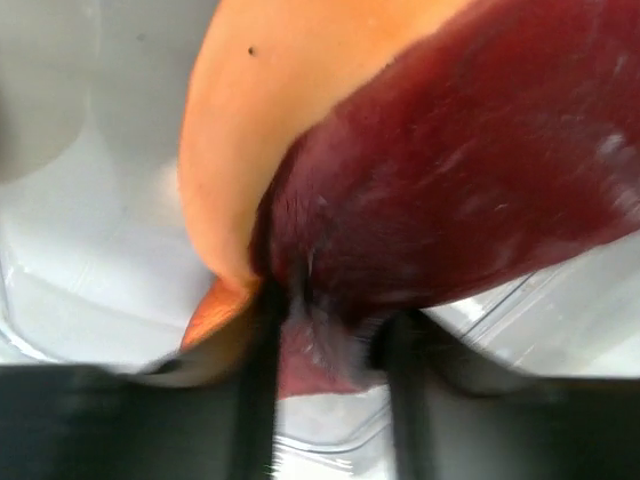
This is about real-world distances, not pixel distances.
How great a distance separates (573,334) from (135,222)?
0.19 metres

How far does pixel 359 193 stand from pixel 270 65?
4.0cm

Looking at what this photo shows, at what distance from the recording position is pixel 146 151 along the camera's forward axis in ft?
0.53

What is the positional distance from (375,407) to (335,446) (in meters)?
0.05

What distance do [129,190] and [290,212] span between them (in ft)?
0.27

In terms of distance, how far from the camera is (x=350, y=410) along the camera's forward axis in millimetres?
231

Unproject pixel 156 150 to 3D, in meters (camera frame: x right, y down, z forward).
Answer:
(-0.060, -0.033, 0.161)

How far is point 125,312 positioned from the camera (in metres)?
0.22

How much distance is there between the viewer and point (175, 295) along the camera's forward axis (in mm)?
204

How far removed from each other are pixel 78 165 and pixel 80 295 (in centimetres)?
7.6

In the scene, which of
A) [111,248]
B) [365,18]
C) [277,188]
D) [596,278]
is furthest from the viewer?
[111,248]

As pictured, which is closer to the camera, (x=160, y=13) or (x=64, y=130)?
(x=160, y=13)

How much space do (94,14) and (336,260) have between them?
107 mm

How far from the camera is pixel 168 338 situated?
222mm

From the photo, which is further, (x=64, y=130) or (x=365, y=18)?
(x=64, y=130)

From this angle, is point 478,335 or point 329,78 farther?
point 478,335

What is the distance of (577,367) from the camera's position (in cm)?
19.0

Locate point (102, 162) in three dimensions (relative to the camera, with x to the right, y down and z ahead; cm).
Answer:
(-8.4, -3.0, 16.9)

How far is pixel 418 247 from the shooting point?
0.12m

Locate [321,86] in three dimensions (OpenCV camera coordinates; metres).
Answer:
(0.000, -0.040, 0.114)

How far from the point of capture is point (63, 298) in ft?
0.72

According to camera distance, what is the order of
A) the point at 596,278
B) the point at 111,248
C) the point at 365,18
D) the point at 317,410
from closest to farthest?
the point at 365,18
the point at 596,278
the point at 111,248
the point at 317,410

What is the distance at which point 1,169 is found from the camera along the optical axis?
17.8 cm
